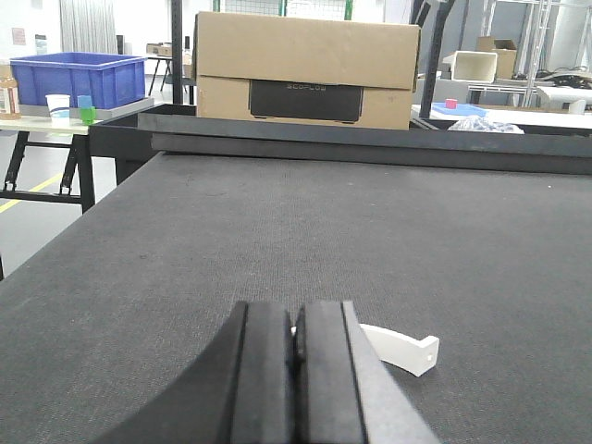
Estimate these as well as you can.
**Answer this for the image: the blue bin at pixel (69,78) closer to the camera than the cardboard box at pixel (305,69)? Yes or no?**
No.

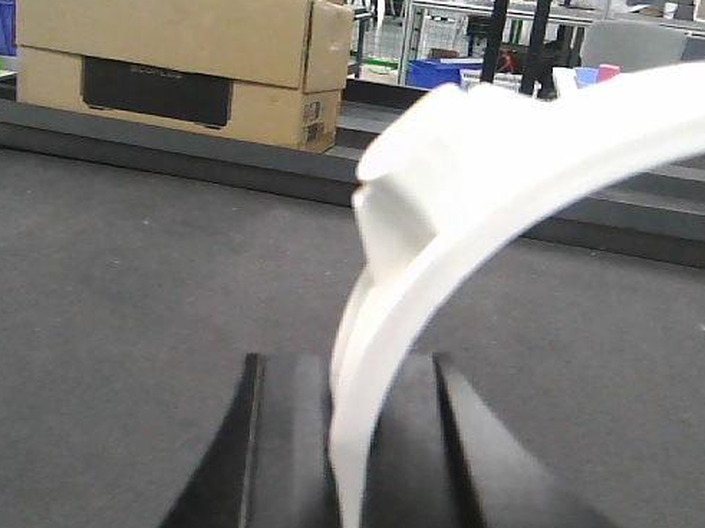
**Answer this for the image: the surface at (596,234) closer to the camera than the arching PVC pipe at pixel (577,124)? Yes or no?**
No.

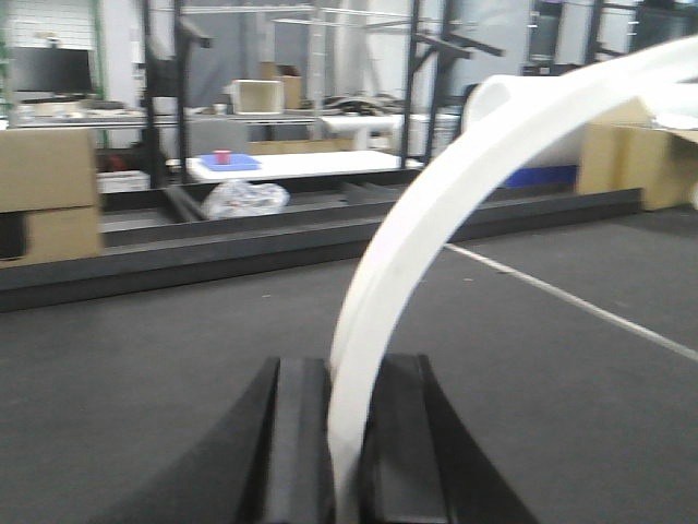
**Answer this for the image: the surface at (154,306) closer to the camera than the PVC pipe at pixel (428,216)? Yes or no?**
No.

